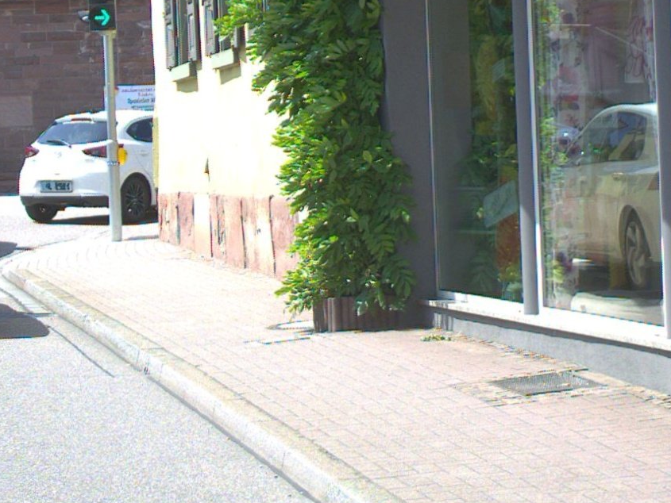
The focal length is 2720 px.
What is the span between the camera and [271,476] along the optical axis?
11.6 meters

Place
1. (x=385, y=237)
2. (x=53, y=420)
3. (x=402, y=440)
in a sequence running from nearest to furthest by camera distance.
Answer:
(x=402, y=440), (x=53, y=420), (x=385, y=237)

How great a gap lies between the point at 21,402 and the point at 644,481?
17.4ft

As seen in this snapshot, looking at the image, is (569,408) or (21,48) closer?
(569,408)

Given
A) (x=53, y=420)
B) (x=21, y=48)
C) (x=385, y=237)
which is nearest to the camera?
(x=53, y=420)

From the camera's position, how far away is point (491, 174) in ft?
53.8

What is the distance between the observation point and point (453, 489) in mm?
10227

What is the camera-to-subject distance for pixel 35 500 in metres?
10.8

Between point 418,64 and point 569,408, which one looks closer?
point 569,408

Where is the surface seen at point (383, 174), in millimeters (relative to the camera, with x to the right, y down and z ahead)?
(291, -459, 16323)

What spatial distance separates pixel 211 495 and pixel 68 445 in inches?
70.3

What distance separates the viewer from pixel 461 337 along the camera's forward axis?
1549cm

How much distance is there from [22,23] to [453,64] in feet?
125

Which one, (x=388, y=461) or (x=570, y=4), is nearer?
(x=388, y=461)

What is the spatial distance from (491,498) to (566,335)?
4028 millimetres

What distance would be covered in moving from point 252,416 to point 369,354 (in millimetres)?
2221

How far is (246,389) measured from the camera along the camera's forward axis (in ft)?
46.0

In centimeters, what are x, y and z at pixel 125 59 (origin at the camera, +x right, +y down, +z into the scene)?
(-418, -382, 5415)

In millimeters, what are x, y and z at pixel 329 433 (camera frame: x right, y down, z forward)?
(-29, 801, 12065)

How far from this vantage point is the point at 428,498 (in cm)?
1022

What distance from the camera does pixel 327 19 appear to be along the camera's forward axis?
1660 centimetres

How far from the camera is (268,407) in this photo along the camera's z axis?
13.2 metres

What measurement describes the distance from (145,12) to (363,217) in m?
38.3
